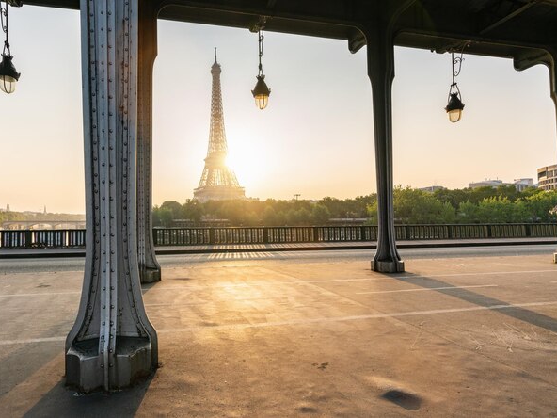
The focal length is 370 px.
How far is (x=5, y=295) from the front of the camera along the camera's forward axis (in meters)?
7.55

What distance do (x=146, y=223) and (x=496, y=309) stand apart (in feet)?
23.9

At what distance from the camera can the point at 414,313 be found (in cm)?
569

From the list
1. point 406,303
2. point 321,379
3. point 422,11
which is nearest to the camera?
point 321,379

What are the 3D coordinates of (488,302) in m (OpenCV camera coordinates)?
(3.63, 1.62, 6.46)

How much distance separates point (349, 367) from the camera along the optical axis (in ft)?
11.8

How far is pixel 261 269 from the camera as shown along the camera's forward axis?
11158 millimetres

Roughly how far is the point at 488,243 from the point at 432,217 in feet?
135

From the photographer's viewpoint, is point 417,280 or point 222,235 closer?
point 417,280

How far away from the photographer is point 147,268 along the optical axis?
29.0 feet

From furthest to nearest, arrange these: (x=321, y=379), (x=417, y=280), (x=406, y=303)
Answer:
(x=417, y=280) → (x=406, y=303) → (x=321, y=379)

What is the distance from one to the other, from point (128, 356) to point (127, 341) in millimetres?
271

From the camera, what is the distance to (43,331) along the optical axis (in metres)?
4.92

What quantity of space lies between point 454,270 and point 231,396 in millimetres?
9470

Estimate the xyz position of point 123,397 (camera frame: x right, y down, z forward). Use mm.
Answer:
(-1264, 1541, 3019)

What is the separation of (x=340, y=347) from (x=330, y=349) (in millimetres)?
128

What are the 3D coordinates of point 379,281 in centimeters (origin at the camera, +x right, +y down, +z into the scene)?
(240, 171, 886)

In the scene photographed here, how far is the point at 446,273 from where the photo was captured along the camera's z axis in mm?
10176

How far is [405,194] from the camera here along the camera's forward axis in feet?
209

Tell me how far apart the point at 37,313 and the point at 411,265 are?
1043 centimetres

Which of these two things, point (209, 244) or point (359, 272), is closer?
point (359, 272)

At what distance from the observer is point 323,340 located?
4429mm

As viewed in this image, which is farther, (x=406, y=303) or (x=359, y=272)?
(x=359, y=272)
